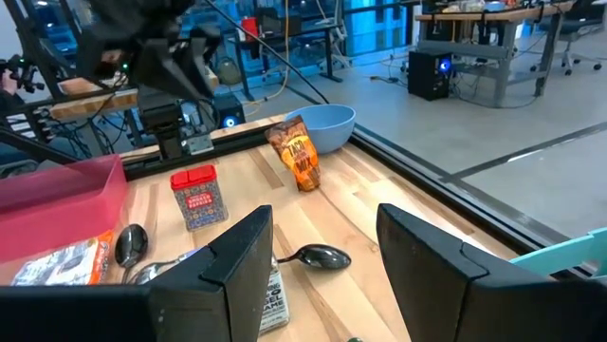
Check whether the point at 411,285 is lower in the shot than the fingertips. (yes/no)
Yes.

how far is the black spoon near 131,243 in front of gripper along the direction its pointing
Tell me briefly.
26.5 centimeters more.

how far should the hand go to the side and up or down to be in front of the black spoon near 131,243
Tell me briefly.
Jog 24.8 centimeters to the left and 19.2 centimeters down.

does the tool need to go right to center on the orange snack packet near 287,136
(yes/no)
No.

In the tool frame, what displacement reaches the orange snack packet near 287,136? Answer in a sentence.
You'd move 3.5 centimeters to the left, 7.4 centimeters down and 40.0 centimeters forward.

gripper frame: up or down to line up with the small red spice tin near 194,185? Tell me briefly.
You'd move down.

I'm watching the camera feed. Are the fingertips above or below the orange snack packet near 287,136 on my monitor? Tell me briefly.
The fingertips appear below the orange snack packet near 287,136 in the picture.

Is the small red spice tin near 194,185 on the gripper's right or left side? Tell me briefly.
Going by the photo, left.

